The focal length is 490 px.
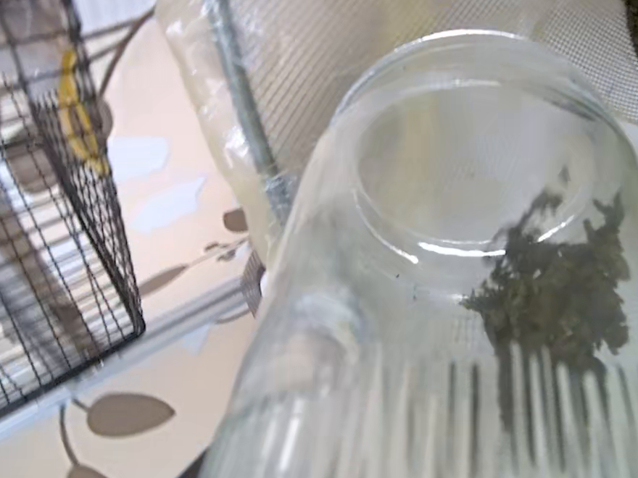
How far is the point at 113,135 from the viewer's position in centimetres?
46.4

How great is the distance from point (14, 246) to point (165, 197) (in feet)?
0.42

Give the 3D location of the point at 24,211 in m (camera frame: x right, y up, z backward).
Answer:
(-0.217, 0.026, -0.465)

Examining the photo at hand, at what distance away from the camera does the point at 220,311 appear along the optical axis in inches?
35.11

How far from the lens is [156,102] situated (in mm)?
440

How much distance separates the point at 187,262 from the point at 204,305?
0.478 feet

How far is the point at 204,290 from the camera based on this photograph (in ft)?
2.85

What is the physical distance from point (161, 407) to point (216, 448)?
0.79m

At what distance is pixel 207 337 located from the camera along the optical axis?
87.9 centimetres

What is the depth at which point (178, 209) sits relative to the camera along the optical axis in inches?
24.28

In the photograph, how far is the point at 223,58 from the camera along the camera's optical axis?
0.670 feet

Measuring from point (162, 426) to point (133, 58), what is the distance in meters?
0.56

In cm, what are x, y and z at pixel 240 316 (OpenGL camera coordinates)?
(-11.3, -11.2, -89.9)

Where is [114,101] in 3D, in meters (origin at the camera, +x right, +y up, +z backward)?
(-0.147, 0.102, -0.422)

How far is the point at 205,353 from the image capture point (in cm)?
86.6

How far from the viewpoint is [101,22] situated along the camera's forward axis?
0.35 meters

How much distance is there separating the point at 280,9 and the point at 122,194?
1.264ft

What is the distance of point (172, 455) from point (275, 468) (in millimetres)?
786
